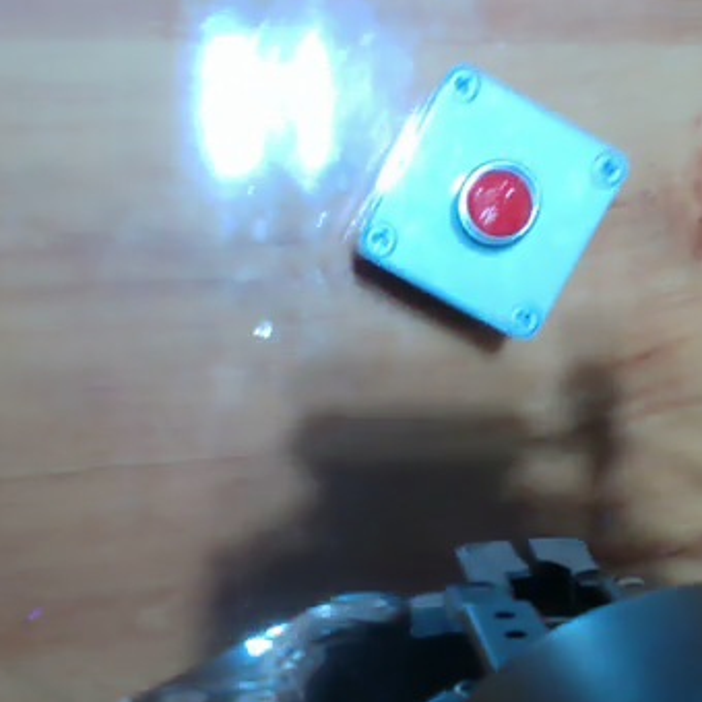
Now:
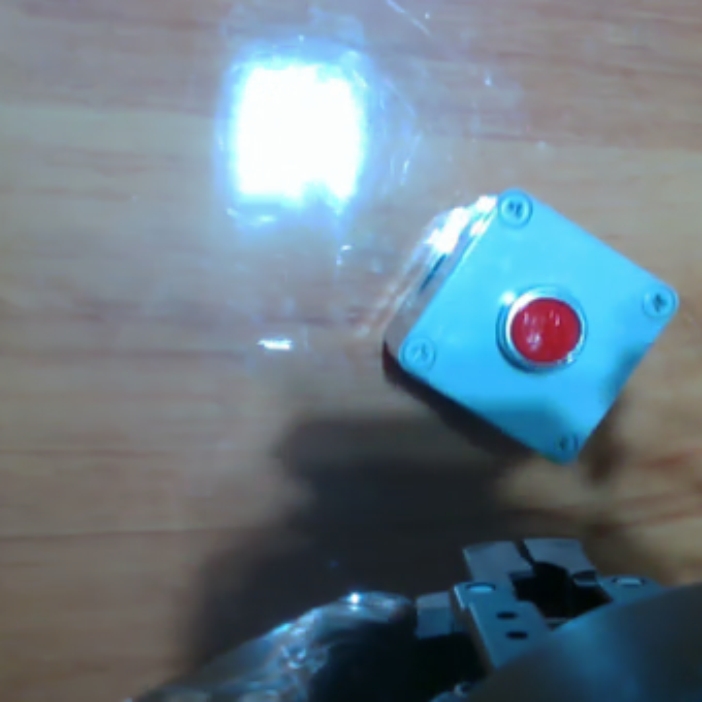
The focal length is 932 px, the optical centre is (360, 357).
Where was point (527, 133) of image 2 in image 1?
[482, 38]
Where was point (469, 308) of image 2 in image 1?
[425, 190]
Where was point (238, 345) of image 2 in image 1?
[215, 270]
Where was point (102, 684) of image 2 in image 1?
[108, 612]
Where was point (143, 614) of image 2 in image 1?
[142, 541]
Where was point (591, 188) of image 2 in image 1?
[549, 89]
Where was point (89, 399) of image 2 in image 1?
[73, 333]
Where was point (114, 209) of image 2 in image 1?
[82, 144]
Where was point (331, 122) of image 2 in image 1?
[288, 42]
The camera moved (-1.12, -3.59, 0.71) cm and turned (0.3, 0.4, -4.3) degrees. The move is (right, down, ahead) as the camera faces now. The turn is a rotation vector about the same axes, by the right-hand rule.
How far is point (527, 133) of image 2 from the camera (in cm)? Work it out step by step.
In image 1: (482, 38)
Lens distortion: small
With the camera's turn undone = (482, 38) rotated by (-0.3, -0.4, 4.3) degrees = (499, 54)
Disparity in y = 54 − 133 = -79 px
Pixels from centre = 54 − 357 = -303 px
Depth = (focal length × move down − pixels from centre × move ahead) / disparity = (932 × (-3.59) − (-303) × 0.71) / (-79) = (-3345.88 − (-215.13)) / (-79) = -3130.75 / (-79) = 39.6 cm
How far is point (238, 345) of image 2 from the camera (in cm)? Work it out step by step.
In image 1: (215, 270)
Lens distortion: small
With the camera's turn undone = (215, 270) rotated by (-0.3, -0.4, 4.3) degrees = (215, 264)
Disparity in y = 264 − 345 = -81 px
Pixels from centre = 264 − 357 = -93 px
Depth = (focal length × move down − pixels from centre × move ahead) / disparity = (932 × (-3.59) − (-93) × 0.71) / (-81) = (-3345.88 − (-66.03)) / (-81) = -3279.85 / (-81) = 40.5 cm
